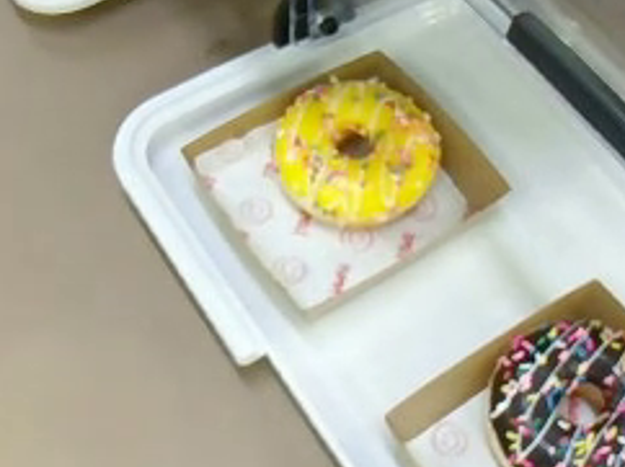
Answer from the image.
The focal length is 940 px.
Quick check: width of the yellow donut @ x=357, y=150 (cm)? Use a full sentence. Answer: Edge to edge, the yellow donut @ x=357, y=150 spans 9 cm.
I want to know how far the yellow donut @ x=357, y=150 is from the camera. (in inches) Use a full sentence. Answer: The yellow donut @ x=357, y=150 is at a depth of 21 in.
